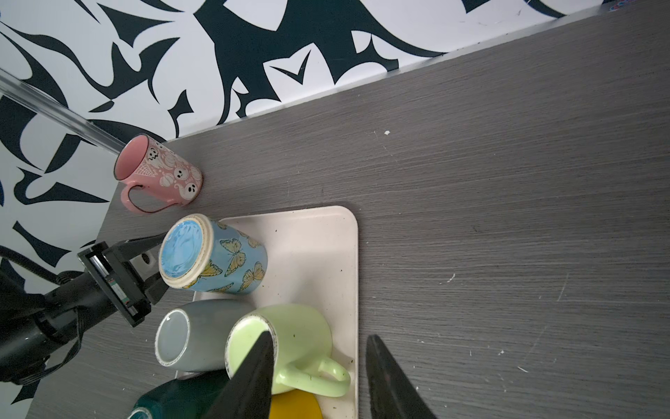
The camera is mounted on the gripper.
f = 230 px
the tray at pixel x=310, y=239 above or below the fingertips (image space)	Above
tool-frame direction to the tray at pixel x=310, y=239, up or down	Down
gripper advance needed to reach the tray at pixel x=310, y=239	22.8 cm
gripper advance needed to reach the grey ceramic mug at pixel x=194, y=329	10.9 cm
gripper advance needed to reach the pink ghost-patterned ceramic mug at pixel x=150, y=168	31.9 cm
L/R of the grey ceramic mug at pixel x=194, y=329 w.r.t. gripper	Left
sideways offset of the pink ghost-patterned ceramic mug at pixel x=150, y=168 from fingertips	29.3 cm left
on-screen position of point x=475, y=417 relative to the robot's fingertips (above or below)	Below
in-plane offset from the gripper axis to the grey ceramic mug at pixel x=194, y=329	13.9 cm left and 13.0 cm down
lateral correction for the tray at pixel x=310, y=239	Left
